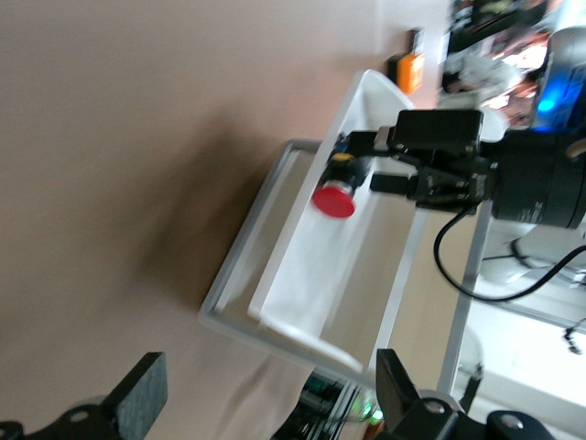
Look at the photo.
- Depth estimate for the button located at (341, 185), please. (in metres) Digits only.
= 0.301
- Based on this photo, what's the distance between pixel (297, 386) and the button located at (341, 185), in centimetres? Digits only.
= 64.6
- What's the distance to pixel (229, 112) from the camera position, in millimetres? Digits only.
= 409
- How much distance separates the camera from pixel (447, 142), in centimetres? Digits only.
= 27.9
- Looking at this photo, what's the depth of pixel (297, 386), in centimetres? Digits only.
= 80.6
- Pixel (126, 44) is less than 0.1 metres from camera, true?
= No.
